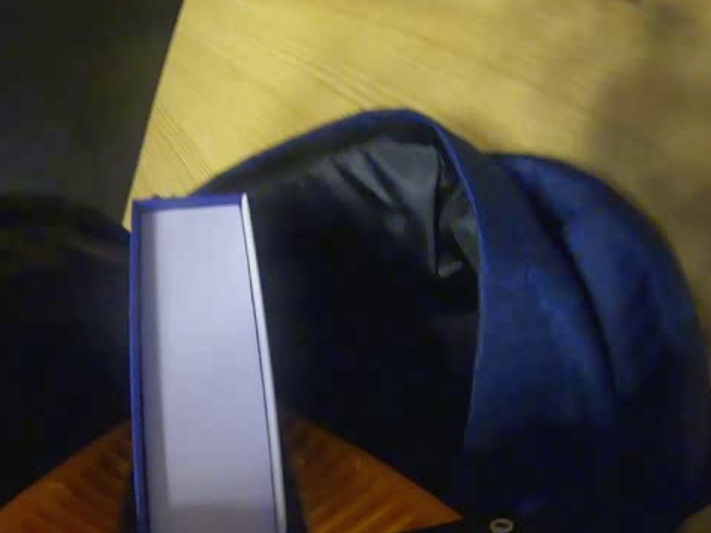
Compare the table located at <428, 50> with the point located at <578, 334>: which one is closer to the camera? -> The point located at <578, 334>.
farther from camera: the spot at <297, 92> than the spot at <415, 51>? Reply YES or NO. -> YES.
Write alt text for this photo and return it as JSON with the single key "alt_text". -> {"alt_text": "Shallow open box above a blue fabric item with a dark lining on a wooden surface"}
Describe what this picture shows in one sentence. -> A shallow open box with a pale inside and blue edges is seen in front of a blue fabric item with a dark lining, which lies on a light wooden surface, with orange gripper parts at the bottom.
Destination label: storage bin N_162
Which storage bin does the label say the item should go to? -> The item should go to storage bin N_162.
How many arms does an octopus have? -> An octopus has eight arms.
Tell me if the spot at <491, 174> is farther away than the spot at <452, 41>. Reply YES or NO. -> NO.
